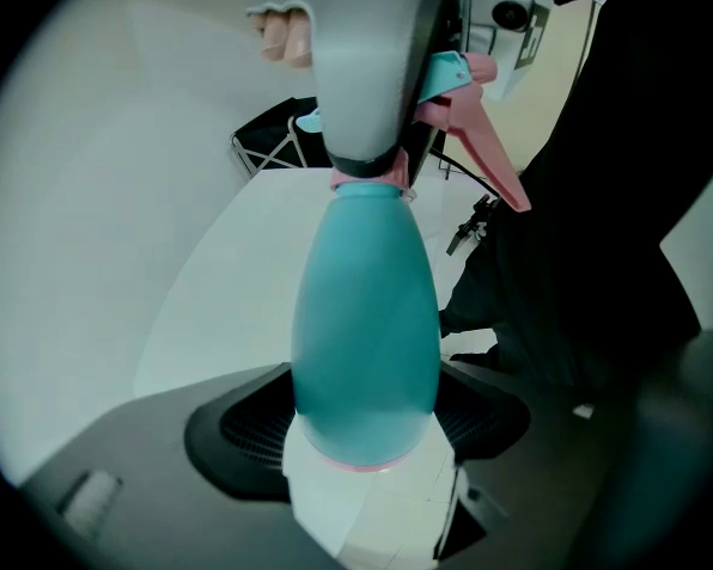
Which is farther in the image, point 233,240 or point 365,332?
point 233,240

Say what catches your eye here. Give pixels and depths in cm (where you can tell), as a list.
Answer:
- pink trigger [491, 154]
- pink collar [400, 172]
- teal spray bottle [365, 320]: 5.8 cm

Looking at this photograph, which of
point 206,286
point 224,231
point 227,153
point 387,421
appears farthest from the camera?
point 227,153

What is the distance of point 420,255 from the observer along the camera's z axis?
6.4 cm

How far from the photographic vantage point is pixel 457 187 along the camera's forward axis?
1354mm

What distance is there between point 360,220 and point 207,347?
0.383 metres

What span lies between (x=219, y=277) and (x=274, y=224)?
0.171 meters

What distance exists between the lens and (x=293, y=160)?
0.870m

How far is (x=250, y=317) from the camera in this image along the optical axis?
291 mm

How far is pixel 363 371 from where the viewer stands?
0.056 metres

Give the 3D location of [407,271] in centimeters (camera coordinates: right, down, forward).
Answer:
(1.7, -0.4, 6.0)

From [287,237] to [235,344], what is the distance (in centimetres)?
22.8

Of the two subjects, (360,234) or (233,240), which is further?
(233,240)

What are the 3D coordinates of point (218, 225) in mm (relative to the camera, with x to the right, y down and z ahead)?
(-393, -165, 429)

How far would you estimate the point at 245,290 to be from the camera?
0.317m

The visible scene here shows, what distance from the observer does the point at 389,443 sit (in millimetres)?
60

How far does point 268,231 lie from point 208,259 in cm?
17.8

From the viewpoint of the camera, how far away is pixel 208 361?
265 mm
